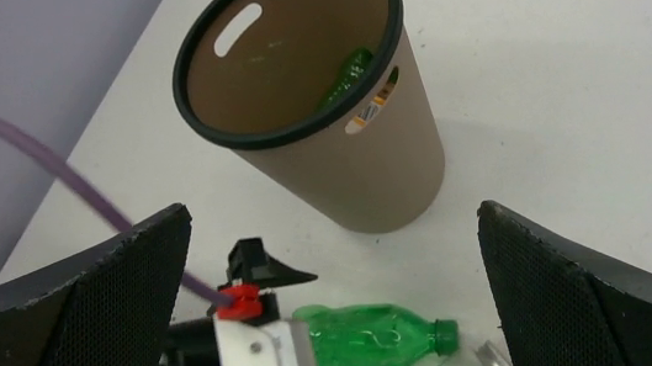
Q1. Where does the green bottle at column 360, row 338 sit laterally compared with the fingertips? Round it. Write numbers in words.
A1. right two centimetres

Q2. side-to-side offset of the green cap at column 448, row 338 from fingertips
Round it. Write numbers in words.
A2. right ten centimetres

